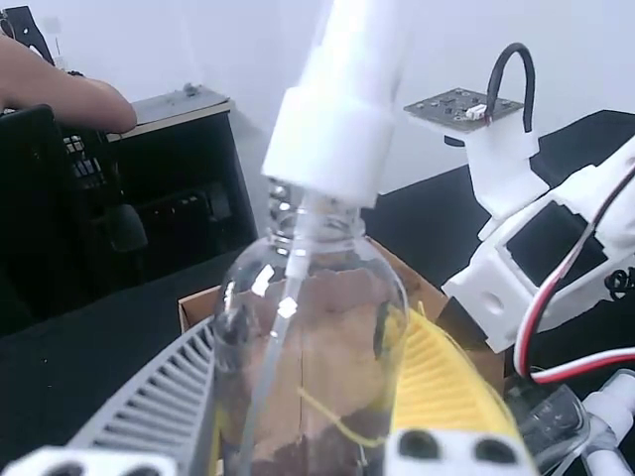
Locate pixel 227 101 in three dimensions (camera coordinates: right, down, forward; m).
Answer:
(-0.262, -0.440, 1.512)

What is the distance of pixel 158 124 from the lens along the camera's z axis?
140.2cm

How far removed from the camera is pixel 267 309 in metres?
0.093

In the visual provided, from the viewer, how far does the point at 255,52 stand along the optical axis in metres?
1.459

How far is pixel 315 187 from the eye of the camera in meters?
0.090

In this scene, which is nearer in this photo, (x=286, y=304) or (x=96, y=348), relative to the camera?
(x=286, y=304)

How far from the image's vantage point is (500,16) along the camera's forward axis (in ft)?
2.388

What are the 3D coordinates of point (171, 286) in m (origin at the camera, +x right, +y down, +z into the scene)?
(-0.138, 0.055, 0.463)

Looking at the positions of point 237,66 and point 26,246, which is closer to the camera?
point 26,246

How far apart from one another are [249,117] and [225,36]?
0.870ft

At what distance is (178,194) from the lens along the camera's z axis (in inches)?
62.40

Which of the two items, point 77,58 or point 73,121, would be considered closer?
point 73,121

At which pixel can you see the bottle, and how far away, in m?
(308, 348), 0.091 m

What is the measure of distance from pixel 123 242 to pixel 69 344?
0.407 m

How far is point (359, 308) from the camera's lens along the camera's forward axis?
9.4cm

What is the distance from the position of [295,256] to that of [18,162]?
1.818 ft

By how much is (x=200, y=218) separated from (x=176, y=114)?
389 mm

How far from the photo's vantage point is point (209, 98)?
1.533 m
